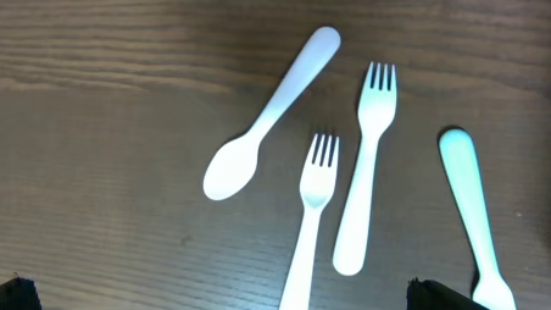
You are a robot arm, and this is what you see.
If y grows downward from the top of the photo, does the handle at (293,309) have a bigger y than the fork at (319,171)?
A. yes B. no
Answer: A
For someone facing the camera, would it be right to tell them the fork at (319,171) is on their left compared to the spoon at (231,171)?
A. no B. yes
Answer: B
If this photo were mirrored left-to-right, would the fork at (319,171) then appear to the right of the spoon at (231,171)?
A. yes B. no
Answer: B
Reading the picture as a north-up map, is the fork at (319,171) further south than the handle at (293,309)?
A. yes B. no
Answer: B
